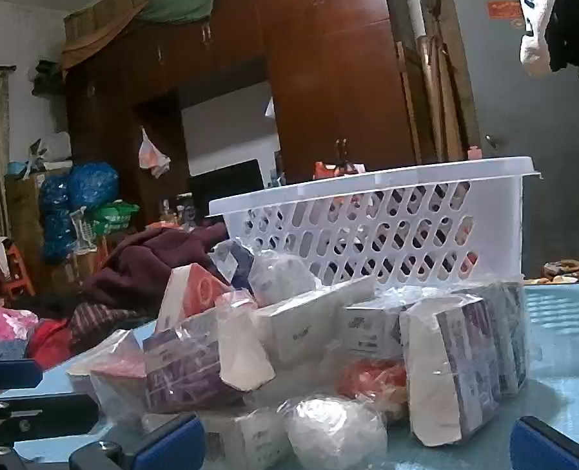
Seen from the camera, of the tall bagged box seen at (455, 371) and the basket seen at (385, 230) the further one is the basket.
In the real scene, the basket seen at (385, 230) and the surface at (60, 64) are separated by 4.28 metres, point to point.
The depth at the surface at (478, 31) is 2.52 metres.
The range from the camera to the surface at (126, 293) is 1.20 metres.
Between the surface at (441, 138) and the surface at (153, 128), the one closer to the camera is the surface at (441, 138).
A string stretched from the surface at (441, 138) to the tall bagged box seen at (455, 371) would measure 2.74 metres.
Taking depth into account, the surface at (359, 248) and the surface at (478, 31) are 2.68 metres apart.
